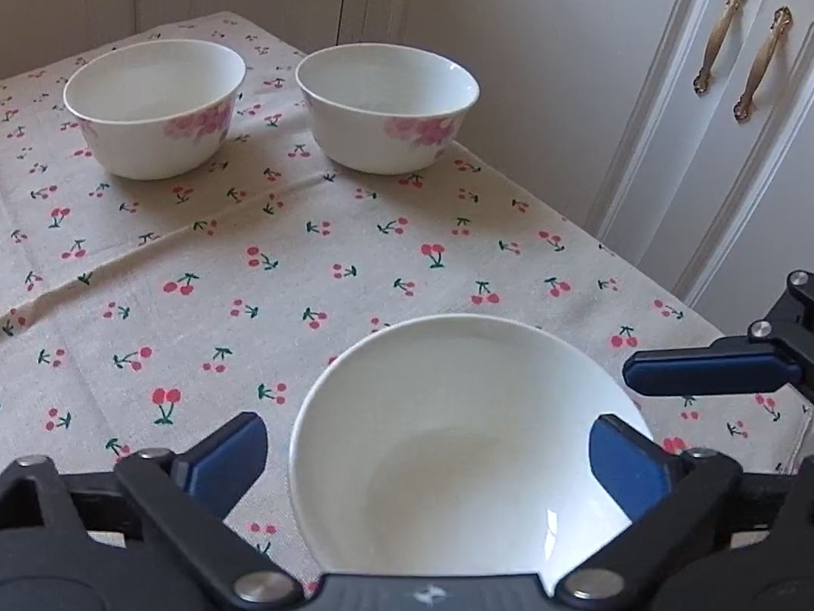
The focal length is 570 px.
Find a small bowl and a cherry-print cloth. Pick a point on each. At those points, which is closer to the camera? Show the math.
Small bowl: at (408, 92), depth ≈ 36.3 cm
Cherry-print cloth: at (26, 300), depth ≈ 21.9 cm
Comparison: 21.9 < 36.3
Answer: cherry-print cloth
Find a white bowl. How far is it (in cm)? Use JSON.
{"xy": [152, 106], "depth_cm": 32.3}
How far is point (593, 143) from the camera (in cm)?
71.2
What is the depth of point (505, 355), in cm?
17.9
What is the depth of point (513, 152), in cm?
81.2
